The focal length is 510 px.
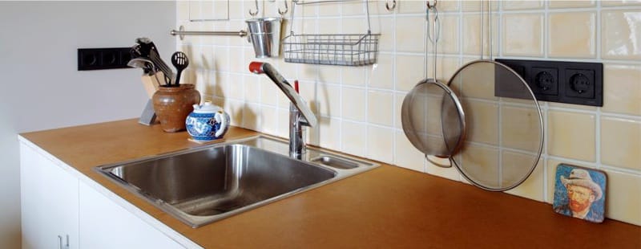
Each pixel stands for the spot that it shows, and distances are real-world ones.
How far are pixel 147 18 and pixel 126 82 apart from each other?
0.26m

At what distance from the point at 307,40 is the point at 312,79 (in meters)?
0.12

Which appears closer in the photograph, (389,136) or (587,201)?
(587,201)

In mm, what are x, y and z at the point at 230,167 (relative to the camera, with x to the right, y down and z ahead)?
(-290, 138, 1640)

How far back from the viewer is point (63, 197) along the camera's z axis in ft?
4.65

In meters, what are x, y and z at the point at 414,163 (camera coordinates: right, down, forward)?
(0.24, 0.10, 1.32)

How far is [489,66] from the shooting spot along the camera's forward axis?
111 centimetres

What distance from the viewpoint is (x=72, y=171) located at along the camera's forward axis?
1351 mm

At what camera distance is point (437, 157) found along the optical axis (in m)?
1.25

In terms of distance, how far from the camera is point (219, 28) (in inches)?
75.1

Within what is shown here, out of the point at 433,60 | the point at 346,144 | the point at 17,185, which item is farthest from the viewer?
the point at 17,185

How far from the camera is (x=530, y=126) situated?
3.47 ft

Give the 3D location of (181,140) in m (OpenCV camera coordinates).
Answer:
(-0.46, 0.05, 1.69)

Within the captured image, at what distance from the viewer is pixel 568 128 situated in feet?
3.36

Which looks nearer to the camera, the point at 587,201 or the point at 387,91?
the point at 587,201

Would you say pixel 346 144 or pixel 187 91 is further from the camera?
pixel 187 91

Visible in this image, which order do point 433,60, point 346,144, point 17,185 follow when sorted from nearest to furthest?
point 433,60
point 346,144
point 17,185

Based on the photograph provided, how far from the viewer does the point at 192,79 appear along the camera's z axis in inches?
82.3

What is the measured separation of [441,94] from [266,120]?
75 centimetres

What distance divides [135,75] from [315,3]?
0.90 meters

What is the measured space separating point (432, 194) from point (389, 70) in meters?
0.36

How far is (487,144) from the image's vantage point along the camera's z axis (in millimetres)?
1139

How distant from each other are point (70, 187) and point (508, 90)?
113 cm
